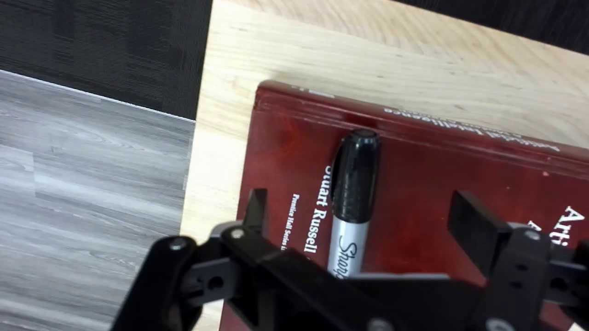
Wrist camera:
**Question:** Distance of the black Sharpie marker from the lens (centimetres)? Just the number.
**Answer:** 17.9

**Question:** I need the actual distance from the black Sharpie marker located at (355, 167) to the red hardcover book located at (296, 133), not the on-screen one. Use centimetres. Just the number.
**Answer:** 3.9

